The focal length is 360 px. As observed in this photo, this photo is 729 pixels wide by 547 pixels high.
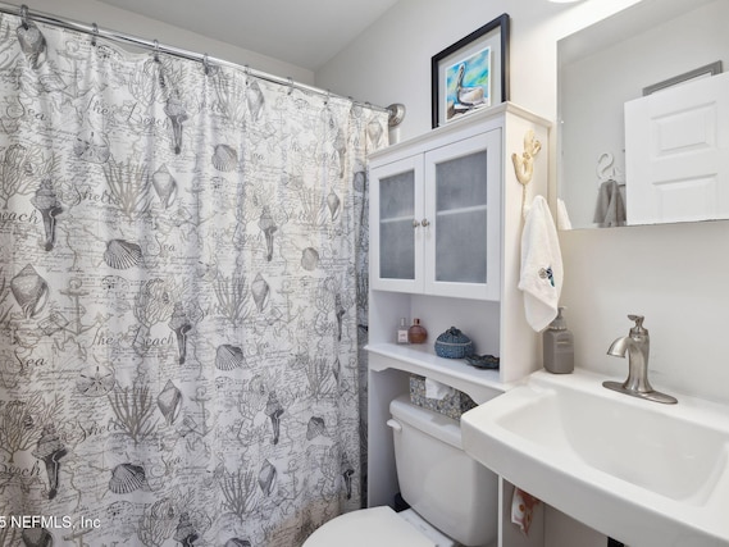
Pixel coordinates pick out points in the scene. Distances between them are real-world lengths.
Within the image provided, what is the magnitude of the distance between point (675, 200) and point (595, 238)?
8.6 inches

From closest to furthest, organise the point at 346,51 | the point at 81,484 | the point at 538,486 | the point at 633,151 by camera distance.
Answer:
1. the point at 538,486
2. the point at 633,151
3. the point at 81,484
4. the point at 346,51

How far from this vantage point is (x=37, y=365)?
110 cm

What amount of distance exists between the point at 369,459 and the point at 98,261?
1.31 metres

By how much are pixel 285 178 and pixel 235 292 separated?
19.7 inches

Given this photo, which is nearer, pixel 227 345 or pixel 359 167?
pixel 227 345

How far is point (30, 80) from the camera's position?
108 centimetres

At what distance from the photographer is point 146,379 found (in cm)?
124

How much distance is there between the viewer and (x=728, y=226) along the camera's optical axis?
2.79 ft

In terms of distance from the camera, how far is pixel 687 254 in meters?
0.91

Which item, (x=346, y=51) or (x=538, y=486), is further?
(x=346, y=51)

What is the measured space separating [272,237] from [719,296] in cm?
138

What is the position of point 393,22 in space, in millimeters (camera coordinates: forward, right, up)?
(1739, 143, 1204)

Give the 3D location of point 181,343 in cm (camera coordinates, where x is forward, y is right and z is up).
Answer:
(129, -65, -25)

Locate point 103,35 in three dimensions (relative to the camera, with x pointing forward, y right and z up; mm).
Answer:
(1160, -825, 754)

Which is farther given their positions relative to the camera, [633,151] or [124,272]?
[124,272]

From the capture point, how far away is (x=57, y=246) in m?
1.12

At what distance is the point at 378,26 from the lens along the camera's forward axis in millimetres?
1835

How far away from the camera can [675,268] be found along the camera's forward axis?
0.93 metres

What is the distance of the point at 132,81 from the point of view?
1.22m

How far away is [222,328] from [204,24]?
63.5 inches

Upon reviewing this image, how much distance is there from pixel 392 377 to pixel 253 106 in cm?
129

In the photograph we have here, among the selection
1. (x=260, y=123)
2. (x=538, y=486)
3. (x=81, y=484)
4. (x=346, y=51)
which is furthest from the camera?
(x=346, y=51)
